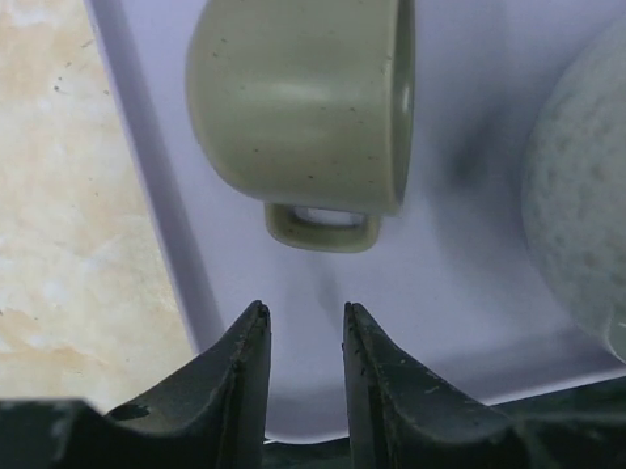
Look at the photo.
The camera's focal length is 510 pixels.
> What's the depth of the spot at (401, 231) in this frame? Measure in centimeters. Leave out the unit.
17.0
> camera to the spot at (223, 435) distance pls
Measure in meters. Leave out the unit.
0.069
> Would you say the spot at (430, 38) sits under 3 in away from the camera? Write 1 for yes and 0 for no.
0
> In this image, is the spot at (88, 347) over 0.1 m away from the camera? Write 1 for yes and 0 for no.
1
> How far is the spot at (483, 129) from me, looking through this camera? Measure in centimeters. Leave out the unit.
16.4
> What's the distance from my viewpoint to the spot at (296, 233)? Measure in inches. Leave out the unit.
6.7
